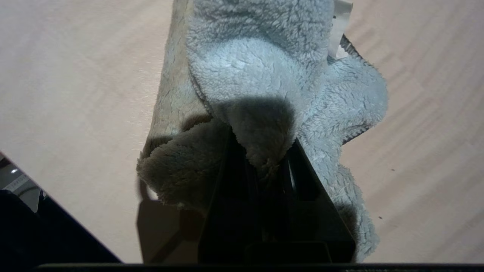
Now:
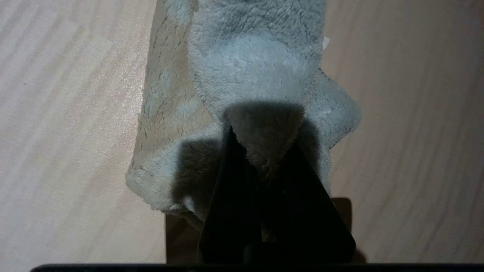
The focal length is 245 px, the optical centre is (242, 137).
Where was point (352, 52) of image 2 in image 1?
out of view
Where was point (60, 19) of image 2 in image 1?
[387, 48]
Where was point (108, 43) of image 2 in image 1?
[416, 84]
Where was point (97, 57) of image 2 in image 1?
[403, 93]
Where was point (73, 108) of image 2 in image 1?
[369, 131]
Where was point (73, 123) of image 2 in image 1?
[364, 144]
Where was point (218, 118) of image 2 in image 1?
moved
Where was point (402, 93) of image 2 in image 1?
out of view
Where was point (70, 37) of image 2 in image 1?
[389, 67]
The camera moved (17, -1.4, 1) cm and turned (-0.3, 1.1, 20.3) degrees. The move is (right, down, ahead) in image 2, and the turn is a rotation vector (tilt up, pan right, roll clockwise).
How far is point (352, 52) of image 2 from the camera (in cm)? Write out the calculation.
In image 1: out of view, so can't triangulate
Depth: about 16.5 cm
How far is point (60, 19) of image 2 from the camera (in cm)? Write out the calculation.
In image 1: (387, 48)
Lens distortion: small
With the camera's turn undone = (387, 48) rotated by (0.3, -1.1, -20.3) degrees = (342, 4)
Shift in x = 342 - 60 = 282 px
Pixels from centre = 342 - 242 = 100 px
Depth = (focal length * move right - pixels from centre * move ahead) / shift = (245 * 17 - 100 * 1) / 282 = (4165 - 100) / 282 = 4065 / 282 = 14.4 cm
